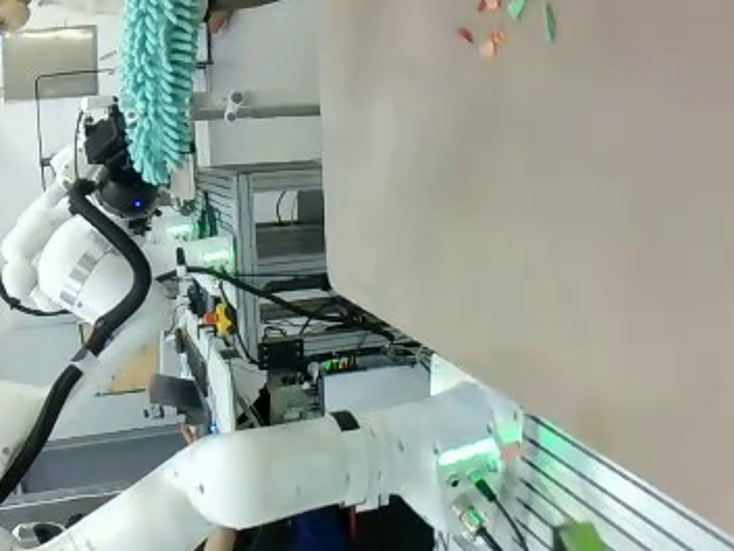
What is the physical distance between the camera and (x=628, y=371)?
51.3cm

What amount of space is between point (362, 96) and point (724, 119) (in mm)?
577

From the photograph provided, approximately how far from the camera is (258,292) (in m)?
2.390

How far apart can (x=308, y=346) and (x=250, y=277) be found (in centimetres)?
30.0

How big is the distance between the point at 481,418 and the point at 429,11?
47.0cm

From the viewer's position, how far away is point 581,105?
53.7 cm

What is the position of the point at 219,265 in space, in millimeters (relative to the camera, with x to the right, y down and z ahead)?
(-501, -39, 2548)

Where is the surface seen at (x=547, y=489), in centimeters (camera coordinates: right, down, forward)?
(20.0, 23.0, 79.0)

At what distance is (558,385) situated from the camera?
23.07 inches

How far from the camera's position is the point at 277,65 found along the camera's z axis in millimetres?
2945

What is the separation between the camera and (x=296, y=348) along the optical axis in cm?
240.1

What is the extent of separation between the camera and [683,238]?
0.461 metres

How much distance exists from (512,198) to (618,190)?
131 millimetres

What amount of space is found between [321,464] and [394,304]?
205 millimetres

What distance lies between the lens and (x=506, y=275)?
0.644m

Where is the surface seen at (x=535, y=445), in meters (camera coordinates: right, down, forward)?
(0.189, 0.186, 0.815)

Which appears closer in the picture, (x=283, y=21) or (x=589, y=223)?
(x=589, y=223)

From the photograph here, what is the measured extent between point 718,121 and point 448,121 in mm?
334

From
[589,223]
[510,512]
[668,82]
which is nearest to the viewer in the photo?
[668,82]

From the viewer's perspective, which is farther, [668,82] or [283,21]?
[283,21]

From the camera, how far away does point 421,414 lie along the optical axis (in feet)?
2.949

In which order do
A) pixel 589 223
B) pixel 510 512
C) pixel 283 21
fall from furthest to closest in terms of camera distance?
1. pixel 283 21
2. pixel 510 512
3. pixel 589 223
